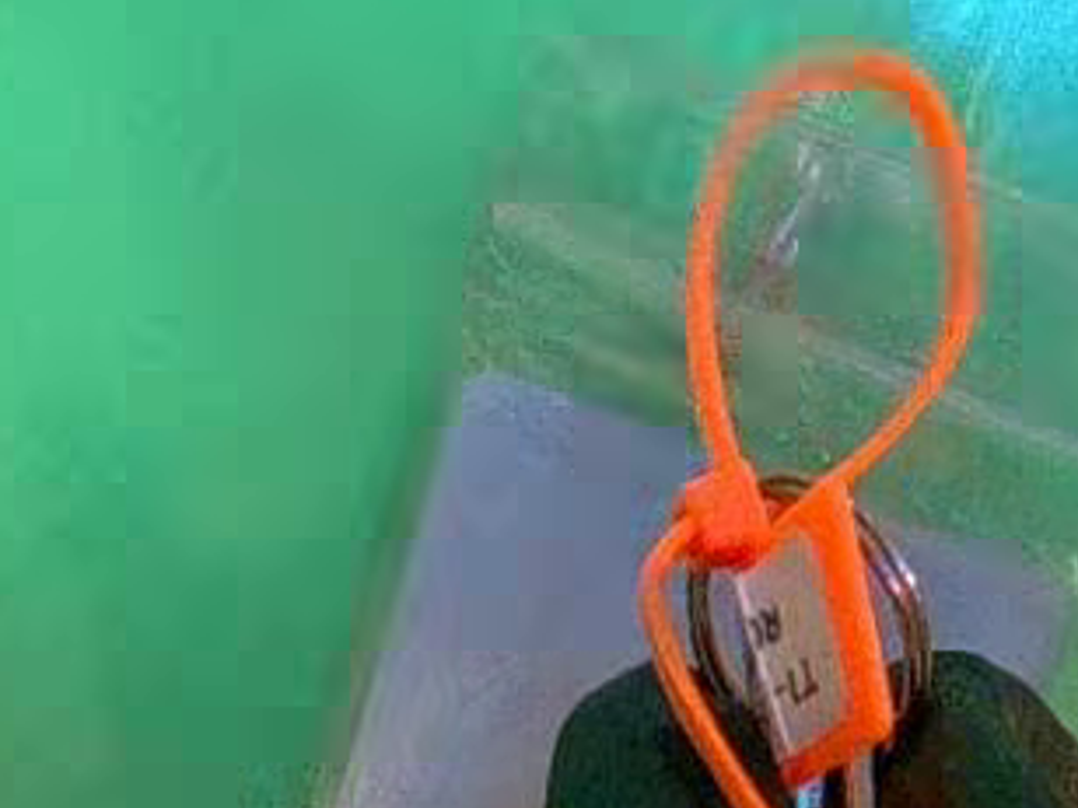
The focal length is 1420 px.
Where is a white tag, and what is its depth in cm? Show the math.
Pixel: (782, 592)
Edges: (770, 556), (812, 743)
Span in the image = sqrt((812 - 770)**2 + (743 - 556)**2) = 192 px
Real span ~ 1.1 cm
Distance = focal length * real span / span in the image = 1420 * 1.1 / 192 = 8.1 cm
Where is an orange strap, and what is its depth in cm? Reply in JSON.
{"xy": [729, 526], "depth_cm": 8.5}
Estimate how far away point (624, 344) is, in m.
0.114
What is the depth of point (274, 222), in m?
0.116
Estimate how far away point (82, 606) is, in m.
0.122
